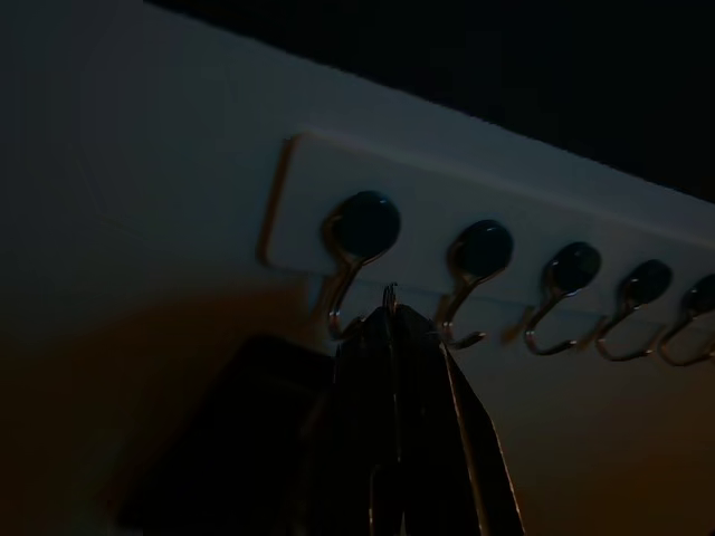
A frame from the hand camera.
Q1. depth from camera for the spot at 464,449
In centimetres, please.
A1. Roughly 6.8 cm.

Q2. Of the two, the spot at 151,270 and the spot at 533,173, which one is farther back?
A2. The spot at 533,173.

Q3. Estimate how far from the lens the spot at 83,233 is. In centimetres, please.
A3. Roughly 11.3 cm.

Q4. How far do you reckon the spot at 464,449 is from the spot at 282,174? In centimetres, please.
A4. Roughly 8.2 cm.

Q5. What's the depth of the spot at 282,174 in this frame? In centimetres, please.
A5. Roughly 11.9 cm.

Q6. What's the camera depth reading for the spot at 126,230? In centimetres, please.
A6. Roughly 11.5 cm.

